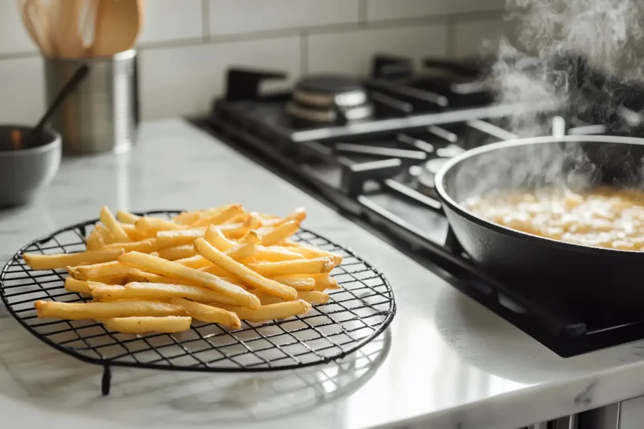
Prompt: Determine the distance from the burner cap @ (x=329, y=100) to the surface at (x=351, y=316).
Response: The distance of the burner cap @ (x=329, y=100) from the surface at (x=351, y=316) is about 49.7 cm.

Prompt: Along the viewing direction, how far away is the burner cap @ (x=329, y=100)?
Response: From the lens, the burner cap @ (x=329, y=100) is about 155.6 cm away.

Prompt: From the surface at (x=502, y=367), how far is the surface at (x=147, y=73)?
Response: The straight-line distance between the surface at (x=502, y=367) and the surface at (x=147, y=73) is 77.5 cm.

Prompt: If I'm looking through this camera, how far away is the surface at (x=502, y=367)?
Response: The distance between the lens and the surface at (x=502, y=367) is 105.6 cm.

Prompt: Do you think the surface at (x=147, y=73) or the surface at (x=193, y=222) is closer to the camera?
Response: Of the two, the surface at (x=147, y=73) and the surface at (x=193, y=222), the one nearest the camera is the surface at (x=193, y=222).

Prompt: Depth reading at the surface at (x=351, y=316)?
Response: The estimated depth of the surface at (x=351, y=316) from the camera is 111.5 cm.

